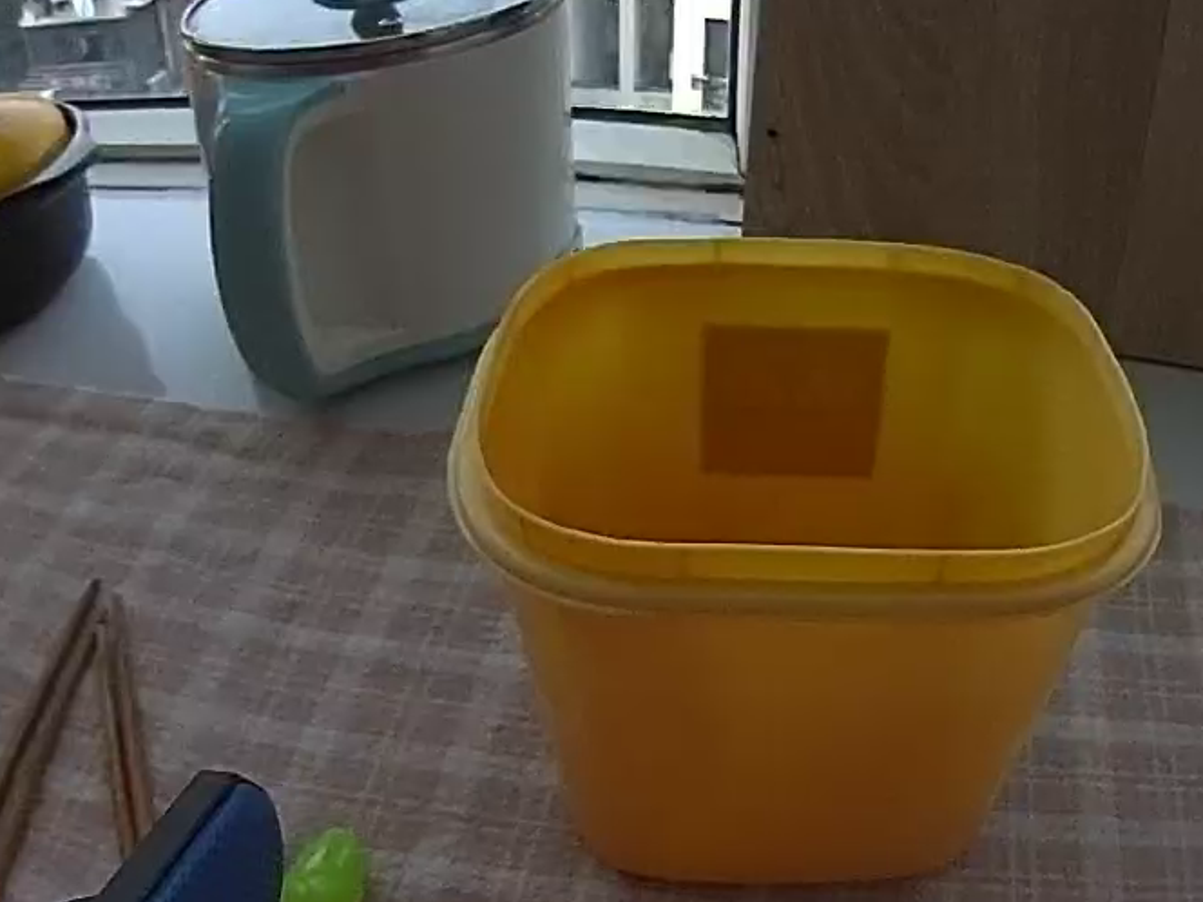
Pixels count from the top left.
Query: Can the hand, opened 30 cm, get around the yellow container at (798, 513)?
1) No
2) Yes
Result: 2
Query: Compute the depth of the green spoon at (325, 890) in camera coordinates.
1) 12.4 cm
2) 55.0 cm
3) 115.9 cm
4) 26.1 cm
Result: 4
